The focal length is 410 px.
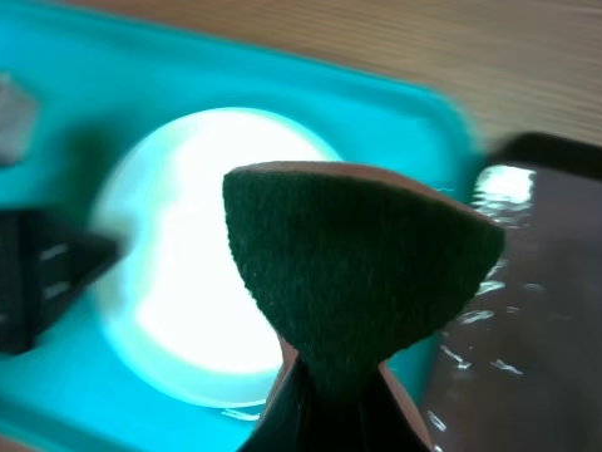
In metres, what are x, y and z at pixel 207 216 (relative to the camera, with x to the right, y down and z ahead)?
(-0.063, -0.006, 0.282)

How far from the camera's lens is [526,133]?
23.8 cm

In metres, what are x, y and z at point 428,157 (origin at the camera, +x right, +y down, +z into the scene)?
(0.080, -0.043, 0.249)

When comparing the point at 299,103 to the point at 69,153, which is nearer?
the point at 299,103

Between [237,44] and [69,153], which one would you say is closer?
[237,44]

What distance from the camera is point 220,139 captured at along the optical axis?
11.06 inches

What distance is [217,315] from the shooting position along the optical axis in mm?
280

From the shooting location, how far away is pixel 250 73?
10.89 inches

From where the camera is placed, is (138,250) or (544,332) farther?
(138,250)

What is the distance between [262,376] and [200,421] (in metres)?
0.056

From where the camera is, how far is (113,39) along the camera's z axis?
11.90 inches

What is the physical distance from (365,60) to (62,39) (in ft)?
0.741

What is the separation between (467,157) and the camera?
245mm

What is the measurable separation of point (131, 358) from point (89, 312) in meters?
0.048

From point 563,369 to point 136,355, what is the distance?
0.278m

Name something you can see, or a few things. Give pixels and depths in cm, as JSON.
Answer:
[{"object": "green sponge", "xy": [355, 271], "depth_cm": 6.4}]

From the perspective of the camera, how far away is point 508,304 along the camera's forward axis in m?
0.239

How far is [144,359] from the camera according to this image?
290mm
